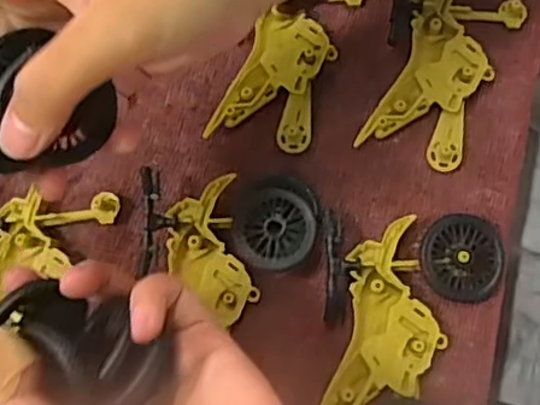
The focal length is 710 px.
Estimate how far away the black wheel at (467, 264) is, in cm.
32.0
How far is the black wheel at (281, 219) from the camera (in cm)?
32.5
